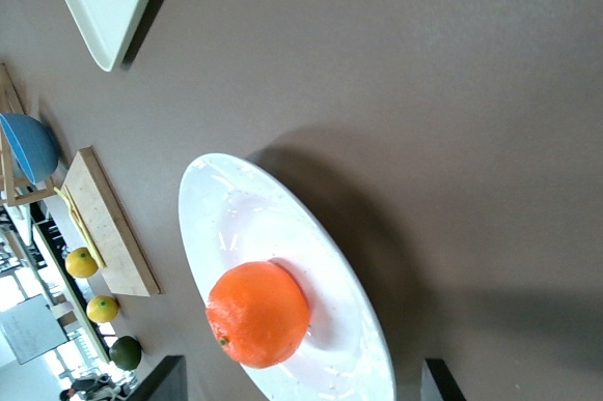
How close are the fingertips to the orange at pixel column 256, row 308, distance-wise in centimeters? About 10 cm straight-line.
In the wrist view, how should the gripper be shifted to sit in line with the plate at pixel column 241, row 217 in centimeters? Roughly 6 cm left and 5 cm up.
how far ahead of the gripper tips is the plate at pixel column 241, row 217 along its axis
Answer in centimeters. 14 cm from the fingertips.
